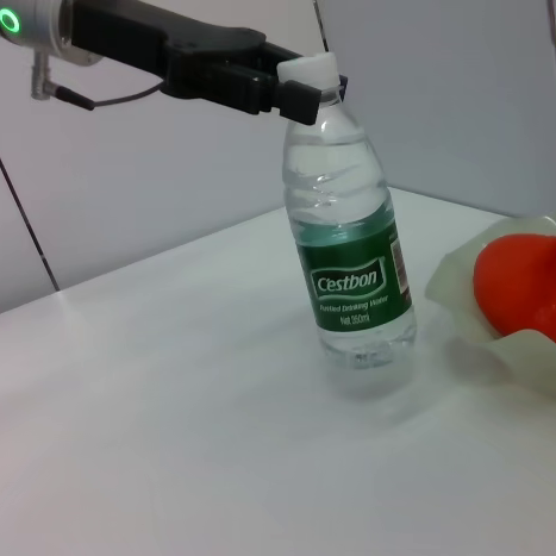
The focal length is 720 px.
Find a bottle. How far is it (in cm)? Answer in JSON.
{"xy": [338, 205], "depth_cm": 42.6}
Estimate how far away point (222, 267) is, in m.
0.78
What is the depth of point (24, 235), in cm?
80.3
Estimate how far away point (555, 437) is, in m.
0.40
